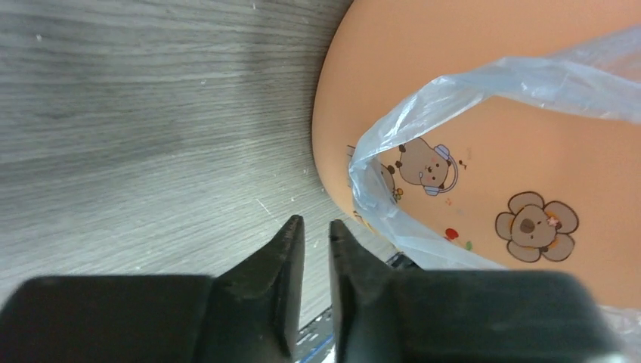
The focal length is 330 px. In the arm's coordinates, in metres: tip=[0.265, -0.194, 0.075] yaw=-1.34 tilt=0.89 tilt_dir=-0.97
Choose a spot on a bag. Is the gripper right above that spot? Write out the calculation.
Bag: at (580, 82)
Where the gripper would land: (232, 175)
Gap right in the picture ≈ 0.047 m
Gap up in the picture ≈ 0.068 m
Picture right, in the arm's axes = (cos(yaw), sin(yaw)) = (cos(-1.34), sin(-1.34)) = (0.229, -0.973)
Picture up, in the arm's axes = (-sin(yaw), cos(yaw)) = (0.973, 0.229)
Move = gap right × picture right + gap up × picture up = 0.047 × (0.229, -0.973) + 0.068 × (0.973, 0.229) = (0.077, -0.030) m
Goal = tip + move = (0.265, -0.194) + (0.077, -0.030) = (0.342, -0.224) m
Distance to move = √(0.077² + (-0.030)²) = 0.083 m
Lined up (within 0.02 m)? 0.083 ≥ 0.02, so no
